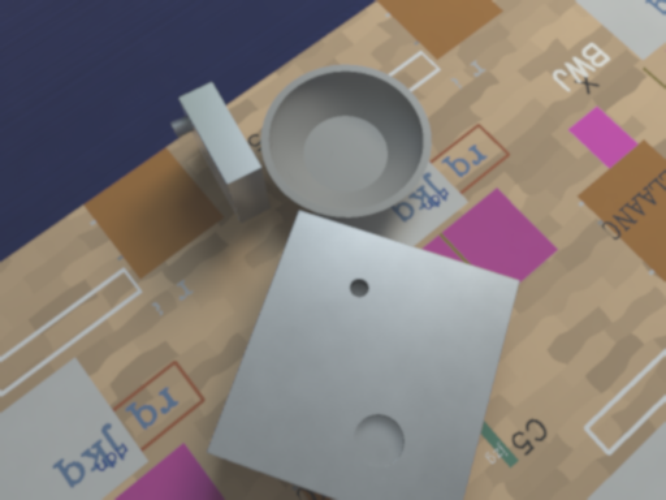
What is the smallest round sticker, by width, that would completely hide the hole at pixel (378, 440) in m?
0.026 m
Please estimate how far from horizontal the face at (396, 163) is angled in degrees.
37 deg
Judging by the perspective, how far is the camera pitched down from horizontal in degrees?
71 deg
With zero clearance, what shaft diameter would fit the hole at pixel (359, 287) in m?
0.011 m
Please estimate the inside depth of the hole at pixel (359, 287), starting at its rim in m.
0.010 m
